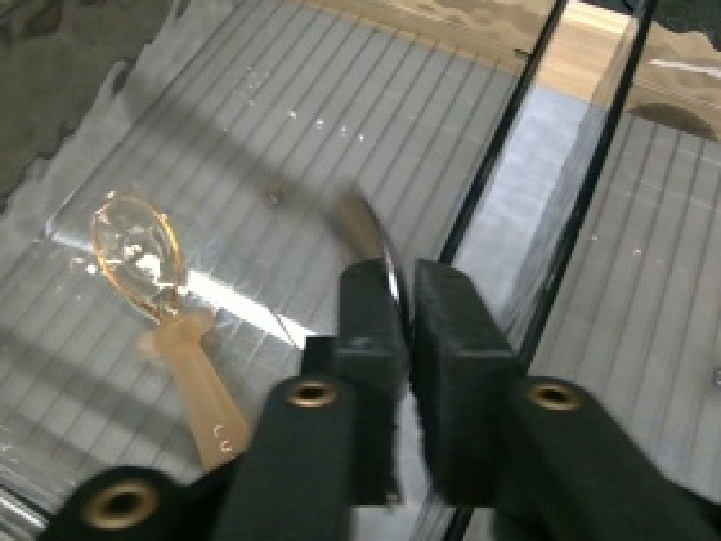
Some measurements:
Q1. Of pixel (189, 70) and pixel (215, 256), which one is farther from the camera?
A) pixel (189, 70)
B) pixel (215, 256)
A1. A

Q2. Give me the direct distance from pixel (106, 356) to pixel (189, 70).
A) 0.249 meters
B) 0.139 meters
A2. B

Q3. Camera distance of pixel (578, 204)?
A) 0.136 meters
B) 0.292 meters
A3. A

